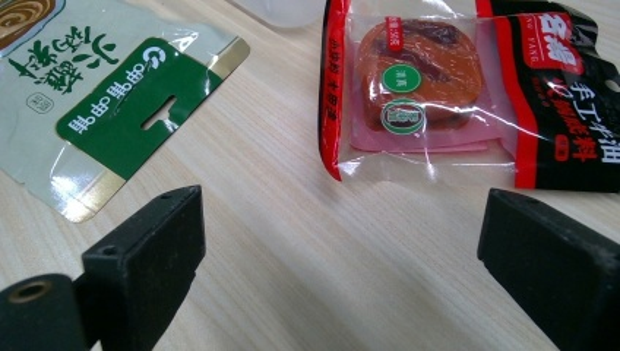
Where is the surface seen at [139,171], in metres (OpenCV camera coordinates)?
(-0.081, -0.002, 0.151)

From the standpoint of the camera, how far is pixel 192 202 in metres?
0.081

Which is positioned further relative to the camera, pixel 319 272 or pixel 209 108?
pixel 209 108

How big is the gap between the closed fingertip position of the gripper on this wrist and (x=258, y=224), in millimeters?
42

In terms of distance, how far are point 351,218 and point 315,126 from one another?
0.051 m

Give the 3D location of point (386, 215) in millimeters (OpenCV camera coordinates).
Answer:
(33, 17, 136)

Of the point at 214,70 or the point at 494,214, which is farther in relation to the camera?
the point at 214,70

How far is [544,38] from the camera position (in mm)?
157

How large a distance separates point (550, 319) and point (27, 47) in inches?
10.43

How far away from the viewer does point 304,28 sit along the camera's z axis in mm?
195

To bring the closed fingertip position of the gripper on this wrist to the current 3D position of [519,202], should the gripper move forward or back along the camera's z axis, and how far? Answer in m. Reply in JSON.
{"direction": "back", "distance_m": 0.034}

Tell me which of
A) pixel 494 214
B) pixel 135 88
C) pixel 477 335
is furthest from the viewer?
pixel 135 88

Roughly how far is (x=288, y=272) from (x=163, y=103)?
11.0 centimetres

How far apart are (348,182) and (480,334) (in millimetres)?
76

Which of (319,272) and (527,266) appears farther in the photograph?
(319,272)

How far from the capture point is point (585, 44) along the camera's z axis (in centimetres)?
16.2

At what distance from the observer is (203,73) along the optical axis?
174mm

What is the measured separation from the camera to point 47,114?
162 millimetres

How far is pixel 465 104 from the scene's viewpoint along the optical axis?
0.144m

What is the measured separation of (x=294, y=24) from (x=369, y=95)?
7.5cm

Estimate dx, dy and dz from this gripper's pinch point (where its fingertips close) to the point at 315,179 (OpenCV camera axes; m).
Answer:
(-0.006, -0.005, 0.033)

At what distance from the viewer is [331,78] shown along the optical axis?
0.484ft

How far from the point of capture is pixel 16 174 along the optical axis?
0.151m

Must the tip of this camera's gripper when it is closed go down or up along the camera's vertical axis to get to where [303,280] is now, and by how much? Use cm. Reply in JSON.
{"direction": "down", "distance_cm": 3.4}

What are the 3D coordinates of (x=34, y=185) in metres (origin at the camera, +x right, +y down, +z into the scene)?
(-0.129, 0.005, 0.148)

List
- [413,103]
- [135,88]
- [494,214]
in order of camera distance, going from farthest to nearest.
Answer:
1. [135,88]
2. [413,103]
3. [494,214]

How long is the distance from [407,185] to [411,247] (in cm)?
2.9
